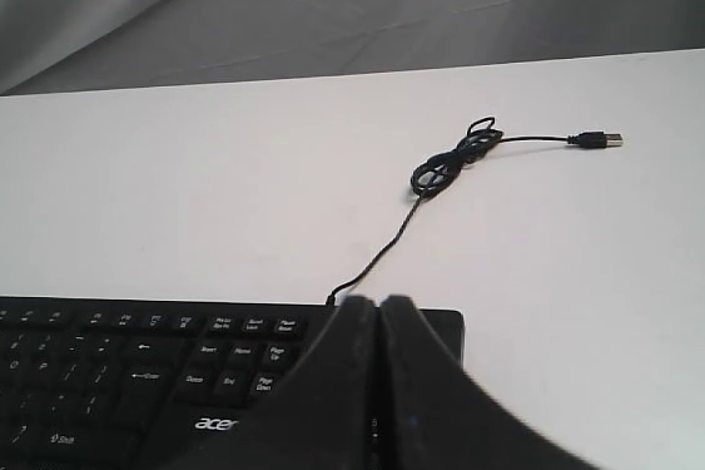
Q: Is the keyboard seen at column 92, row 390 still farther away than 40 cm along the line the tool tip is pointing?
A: no
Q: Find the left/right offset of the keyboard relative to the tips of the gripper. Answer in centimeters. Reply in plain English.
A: In the left-right direction, the keyboard is displaced from the claw by 14.4 cm left.
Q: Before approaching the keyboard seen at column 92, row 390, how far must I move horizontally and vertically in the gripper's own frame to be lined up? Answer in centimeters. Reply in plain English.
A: Aligning the claw with the keyboard seen at column 92, row 390 in the tool frame takes 14.4 cm left and 13.3 cm down.
